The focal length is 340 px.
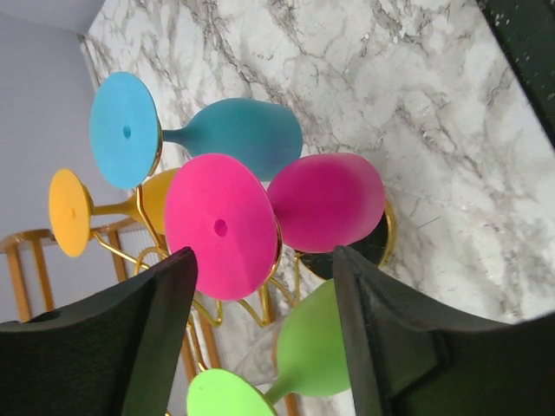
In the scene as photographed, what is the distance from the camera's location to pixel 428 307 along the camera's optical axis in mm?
80

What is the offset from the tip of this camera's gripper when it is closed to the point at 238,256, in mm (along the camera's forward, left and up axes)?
(20, 14, -3)

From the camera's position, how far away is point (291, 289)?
0.541m

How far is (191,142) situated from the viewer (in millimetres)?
277

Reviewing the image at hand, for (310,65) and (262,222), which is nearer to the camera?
(262,222)

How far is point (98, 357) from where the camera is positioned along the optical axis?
0.224 feet

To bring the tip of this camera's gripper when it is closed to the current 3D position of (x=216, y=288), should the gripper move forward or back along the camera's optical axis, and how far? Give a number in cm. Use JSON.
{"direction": "forward", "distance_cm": 3.1}

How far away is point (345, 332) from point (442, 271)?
0.326 metres

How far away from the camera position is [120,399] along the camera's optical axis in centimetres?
7.8

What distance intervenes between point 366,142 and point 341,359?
0.939 ft

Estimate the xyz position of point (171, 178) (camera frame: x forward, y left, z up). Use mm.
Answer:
(355, 114, 35)

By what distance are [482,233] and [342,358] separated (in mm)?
236

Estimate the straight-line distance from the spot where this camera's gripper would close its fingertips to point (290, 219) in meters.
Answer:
0.083

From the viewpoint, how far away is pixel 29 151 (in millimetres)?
683

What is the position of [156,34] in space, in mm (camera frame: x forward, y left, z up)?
(665, 245, 352)

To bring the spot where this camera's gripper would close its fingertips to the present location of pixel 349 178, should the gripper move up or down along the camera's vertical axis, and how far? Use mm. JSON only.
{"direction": "up", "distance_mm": 43}

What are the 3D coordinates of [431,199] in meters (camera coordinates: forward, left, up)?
(0.401, -0.178, 0.015)

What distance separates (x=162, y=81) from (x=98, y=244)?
36.6cm

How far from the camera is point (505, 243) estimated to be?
36.2 centimetres

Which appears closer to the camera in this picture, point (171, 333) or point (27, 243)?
point (171, 333)

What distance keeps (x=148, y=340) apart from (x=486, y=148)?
38.6 centimetres

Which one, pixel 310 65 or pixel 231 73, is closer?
pixel 310 65

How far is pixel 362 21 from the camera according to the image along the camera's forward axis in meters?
0.425

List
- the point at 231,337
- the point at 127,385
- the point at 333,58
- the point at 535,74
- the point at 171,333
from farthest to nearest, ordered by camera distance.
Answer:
the point at 231,337, the point at 333,58, the point at 535,74, the point at 171,333, the point at 127,385

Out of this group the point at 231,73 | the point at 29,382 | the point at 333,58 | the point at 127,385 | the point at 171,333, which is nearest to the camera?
the point at 29,382

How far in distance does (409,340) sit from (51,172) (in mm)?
816

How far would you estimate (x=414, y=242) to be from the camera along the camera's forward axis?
1.372 feet
